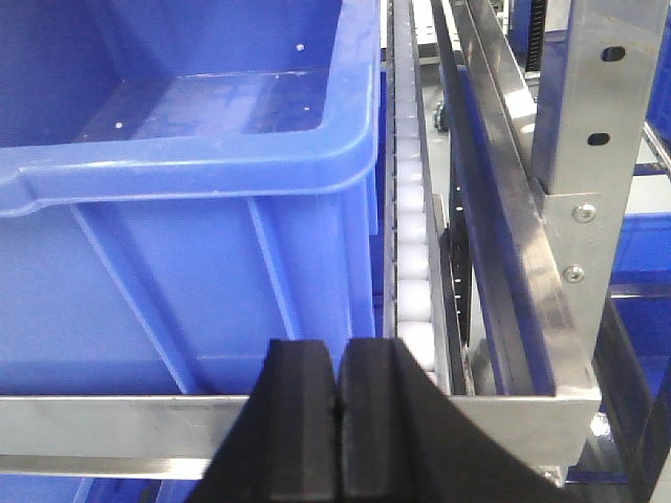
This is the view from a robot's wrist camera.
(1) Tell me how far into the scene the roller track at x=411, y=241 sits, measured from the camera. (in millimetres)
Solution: 386 millimetres
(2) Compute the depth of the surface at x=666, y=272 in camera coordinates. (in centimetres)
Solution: 111.0 centimetres
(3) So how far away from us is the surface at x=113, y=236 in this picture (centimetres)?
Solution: 20.9 centimetres
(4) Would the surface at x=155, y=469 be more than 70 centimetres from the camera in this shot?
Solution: no
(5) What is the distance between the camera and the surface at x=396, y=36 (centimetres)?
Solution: 68.2 centimetres
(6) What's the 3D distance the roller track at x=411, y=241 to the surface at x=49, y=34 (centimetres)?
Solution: 42.1 centimetres
